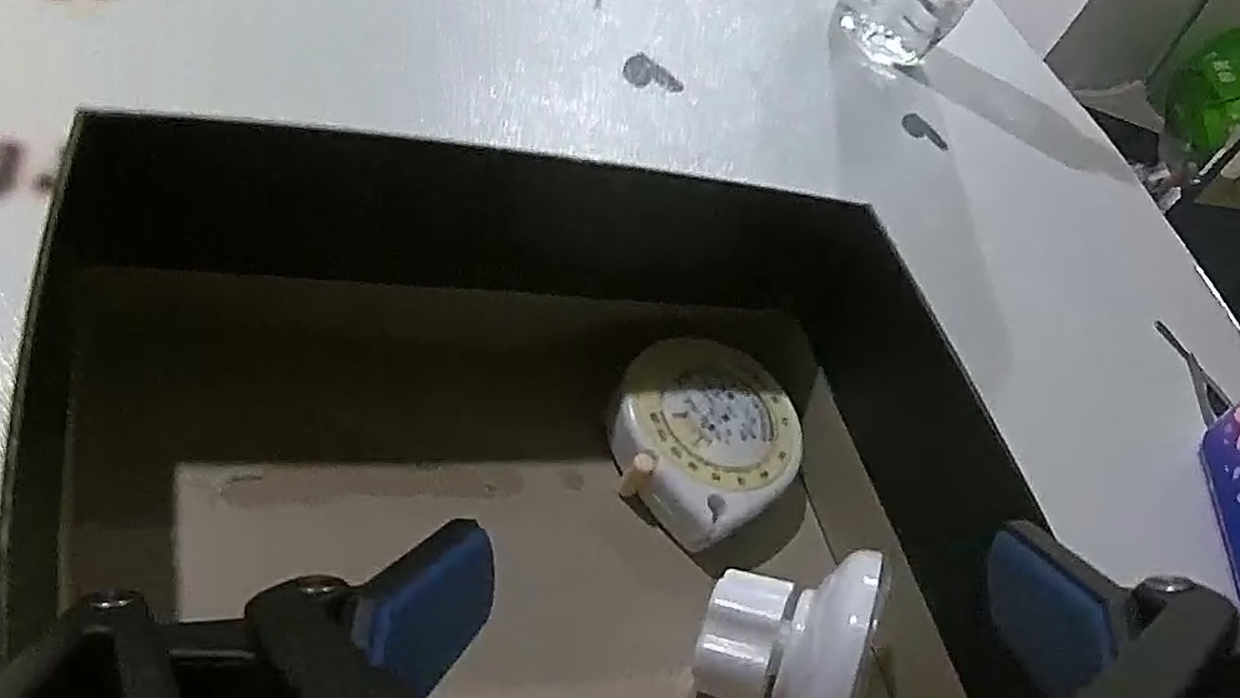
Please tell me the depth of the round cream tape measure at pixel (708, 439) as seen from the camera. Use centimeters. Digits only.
23.3

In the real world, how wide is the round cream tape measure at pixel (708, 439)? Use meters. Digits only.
0.050

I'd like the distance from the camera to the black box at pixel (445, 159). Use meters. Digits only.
0.187

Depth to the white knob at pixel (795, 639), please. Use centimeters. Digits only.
18.2

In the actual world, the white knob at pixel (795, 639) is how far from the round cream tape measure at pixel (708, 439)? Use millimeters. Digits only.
64

